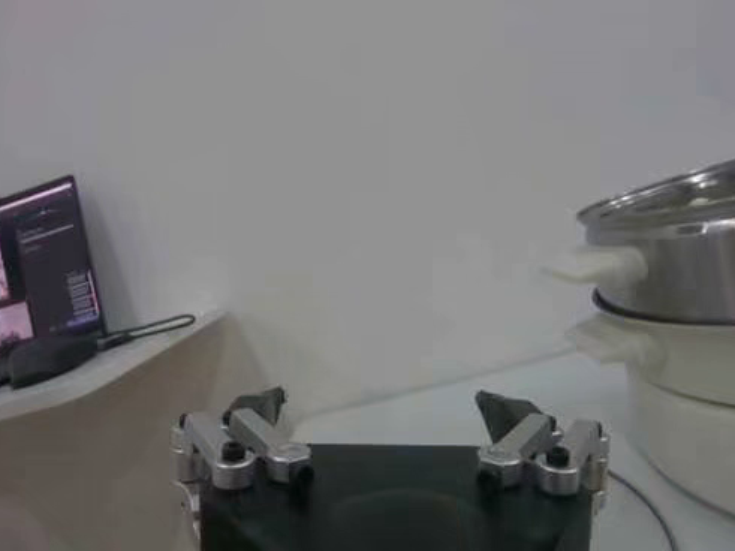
How far from the camera would you say the steamer at <734, 255> is? Answer: 28.7cm
What distance separates the spot at pixel <607, 243> from the camera? Answer: 36.4cm
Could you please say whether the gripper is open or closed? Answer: The gripper is open, with a clear gap between its two fingers.
what is distance between the spot at pixel <678, 232> and the steamer at <734, 255> Answer: 3.2cm
what is distance of the spot at pixel <102, 65> to the camera Answer: 76.9cm
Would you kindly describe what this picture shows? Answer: The picture shows a gripper in front of a pale wall, with a stacked pot with a lid on a white surface to the right and a lit screen and a dark object with a loop on a ledge to the left.
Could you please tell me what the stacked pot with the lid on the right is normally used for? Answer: It is normally used for cooking or steaming food.
